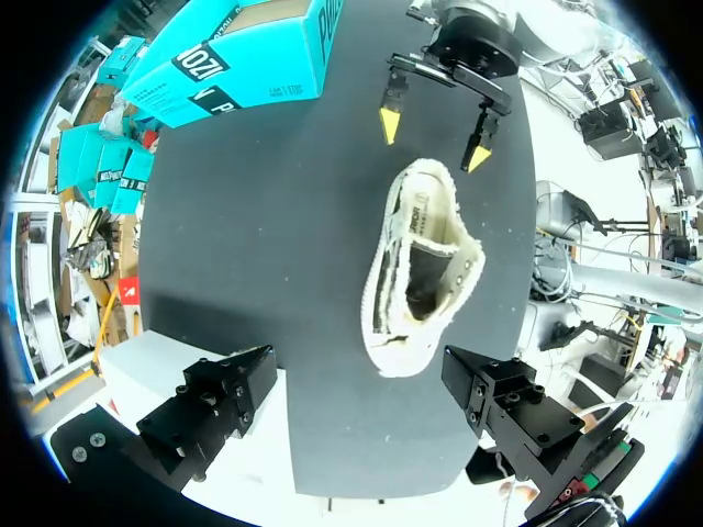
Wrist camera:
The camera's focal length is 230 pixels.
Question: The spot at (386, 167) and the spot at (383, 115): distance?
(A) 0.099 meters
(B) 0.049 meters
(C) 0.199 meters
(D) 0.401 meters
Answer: A

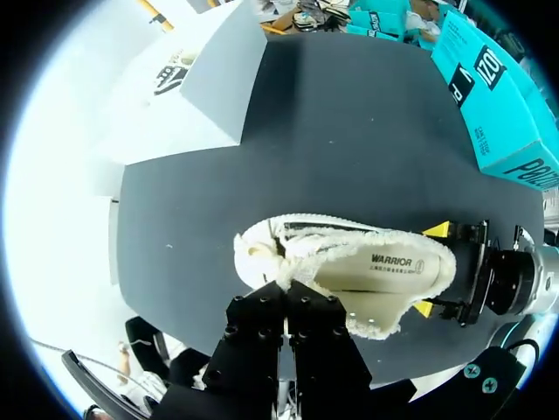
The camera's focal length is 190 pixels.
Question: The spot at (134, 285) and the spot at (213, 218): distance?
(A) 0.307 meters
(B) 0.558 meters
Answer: A

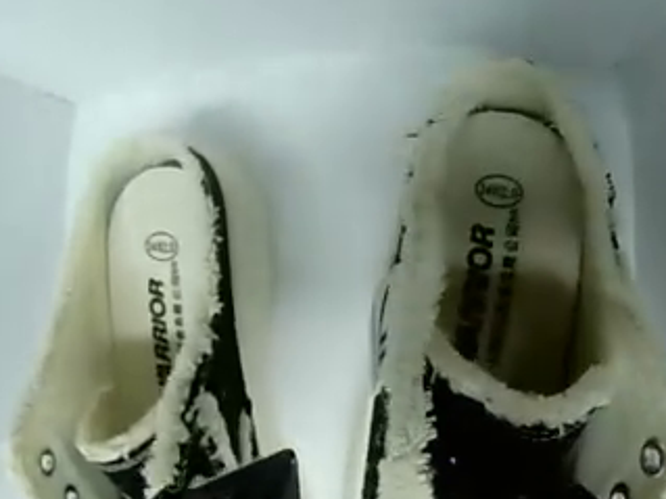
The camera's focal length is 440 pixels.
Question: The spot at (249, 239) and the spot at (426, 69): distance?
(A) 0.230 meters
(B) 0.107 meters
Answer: B

